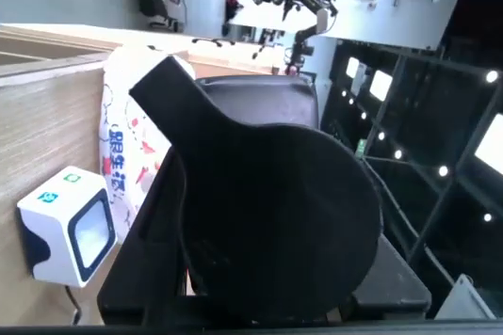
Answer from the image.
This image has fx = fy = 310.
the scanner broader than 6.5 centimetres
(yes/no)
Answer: Yes.
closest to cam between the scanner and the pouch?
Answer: The scanner.
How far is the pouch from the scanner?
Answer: Approx. 16.8 centimetres.
